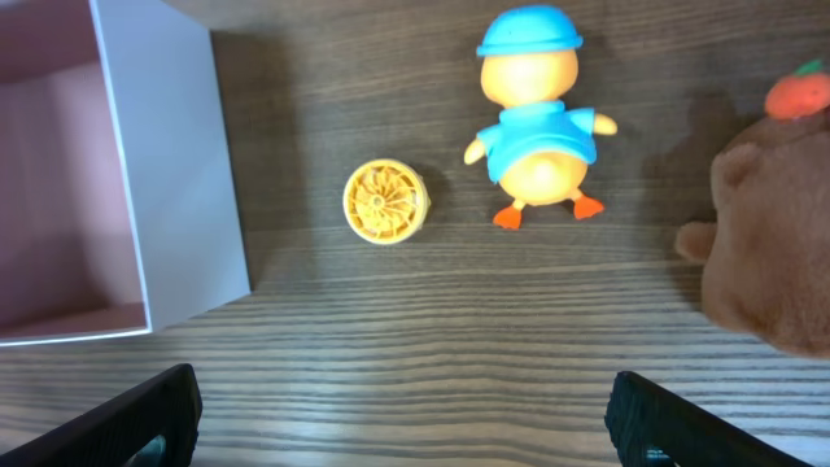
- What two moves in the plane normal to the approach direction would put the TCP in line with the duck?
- 6.2 cm right / 2.2 cm up.
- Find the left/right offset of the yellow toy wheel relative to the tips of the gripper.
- 1.7 cm left.
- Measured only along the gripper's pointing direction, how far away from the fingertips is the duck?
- Approx. 13.5 cm.
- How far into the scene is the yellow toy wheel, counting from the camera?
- Approx. 25.3 cm.
